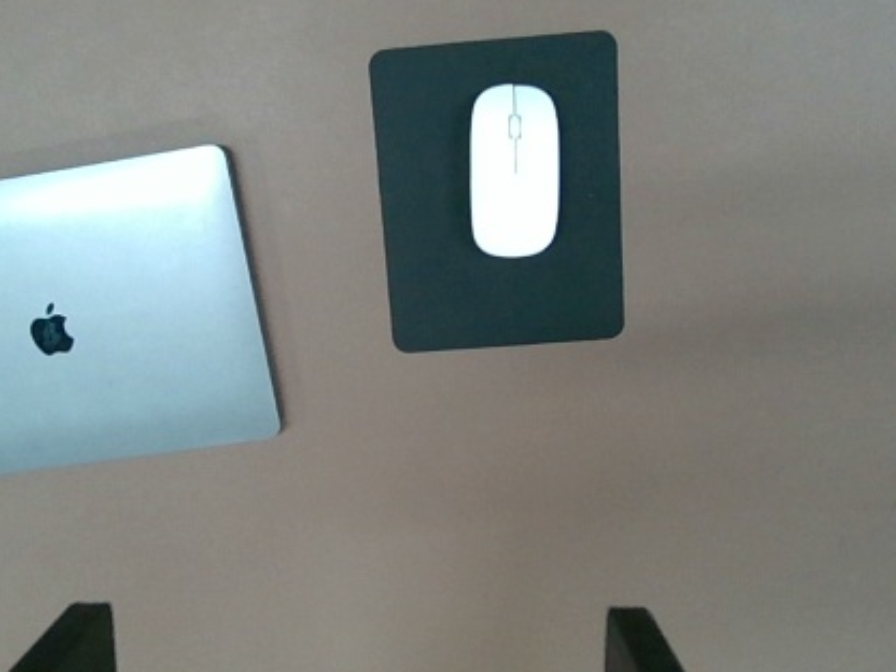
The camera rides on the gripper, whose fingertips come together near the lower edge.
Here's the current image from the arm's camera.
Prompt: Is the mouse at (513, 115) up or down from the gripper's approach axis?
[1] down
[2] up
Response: [2] up

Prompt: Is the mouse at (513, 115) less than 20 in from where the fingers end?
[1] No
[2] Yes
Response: [2] Yes

